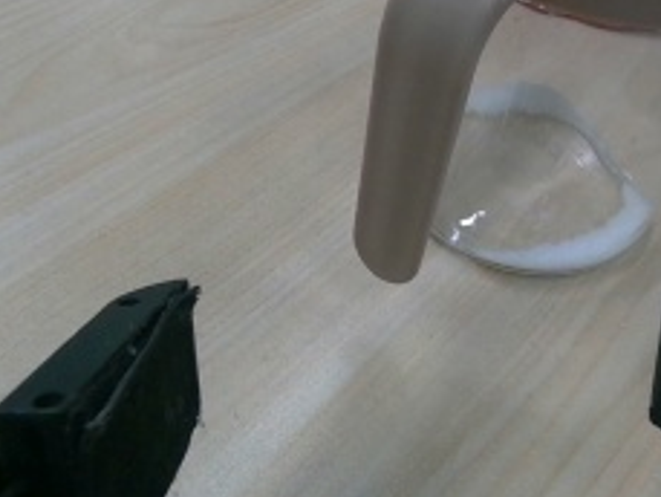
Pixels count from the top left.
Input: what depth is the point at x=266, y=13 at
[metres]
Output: 0.245 metres
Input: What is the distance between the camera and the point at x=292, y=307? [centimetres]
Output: 16.0 centimetres
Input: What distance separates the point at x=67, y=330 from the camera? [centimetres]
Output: 15.4 centimetres
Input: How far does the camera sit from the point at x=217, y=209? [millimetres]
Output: 180 millimetres
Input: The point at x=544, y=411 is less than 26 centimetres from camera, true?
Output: Yes
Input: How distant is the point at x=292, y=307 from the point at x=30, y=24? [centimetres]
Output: 15.5 centimetres
